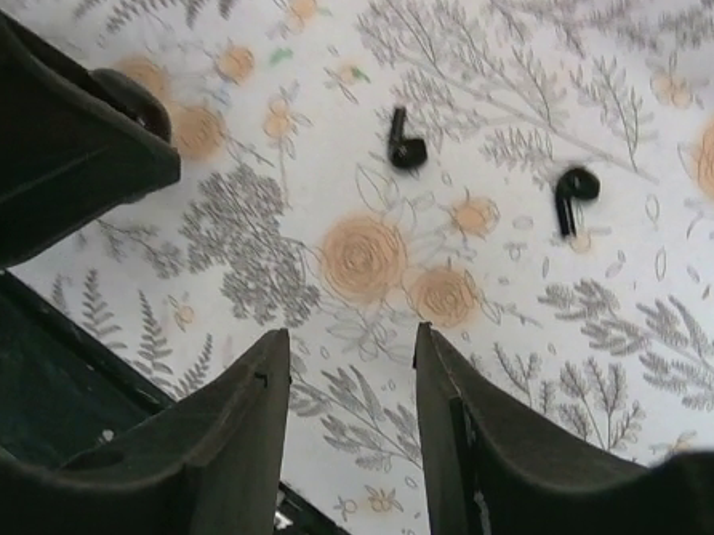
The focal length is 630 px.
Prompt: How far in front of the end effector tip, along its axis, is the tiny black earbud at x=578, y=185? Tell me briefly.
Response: 11.7cm more.

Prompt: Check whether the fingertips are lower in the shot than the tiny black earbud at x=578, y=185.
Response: Yes.

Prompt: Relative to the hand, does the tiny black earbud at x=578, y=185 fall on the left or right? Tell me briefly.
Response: Hmm, right.

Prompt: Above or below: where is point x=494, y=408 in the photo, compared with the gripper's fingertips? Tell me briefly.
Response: Point x=494, y=408 appears below the gripper's fingertips in the photo.

